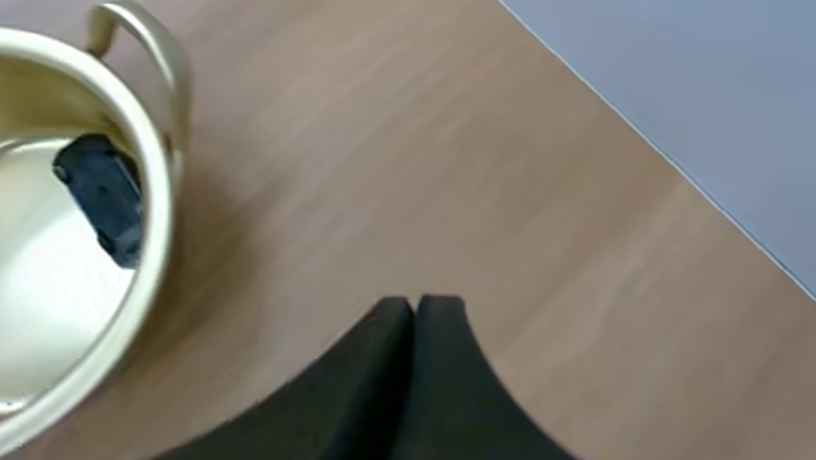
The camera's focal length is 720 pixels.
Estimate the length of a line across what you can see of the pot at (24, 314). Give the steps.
True span ≈ 14.6 cm
Opposite edges: (47, 37), (47, 429)
Apparent span = 429 - 37 = 392 px
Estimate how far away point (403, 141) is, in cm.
35.0
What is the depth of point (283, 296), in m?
0.321
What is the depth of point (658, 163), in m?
0.353
